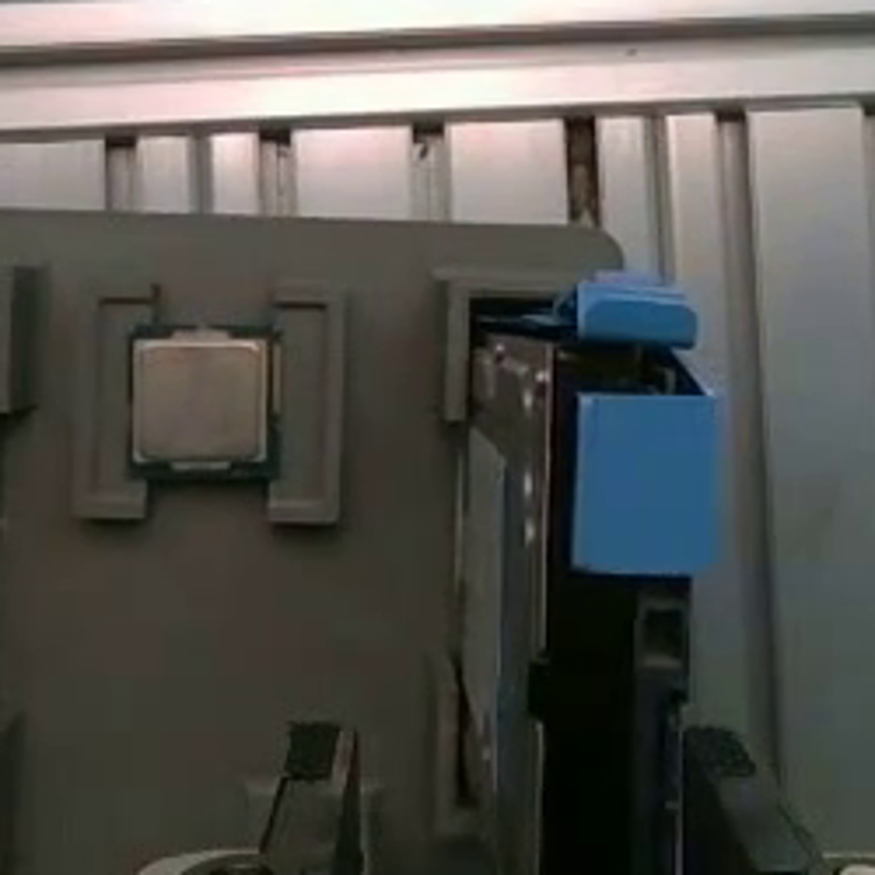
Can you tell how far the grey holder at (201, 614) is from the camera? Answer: 345 millimetres.
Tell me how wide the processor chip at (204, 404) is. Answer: 33 millimetres.
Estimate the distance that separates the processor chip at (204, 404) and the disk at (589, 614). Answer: 156 millimetres.
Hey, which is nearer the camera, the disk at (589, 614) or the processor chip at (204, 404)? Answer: The disk.
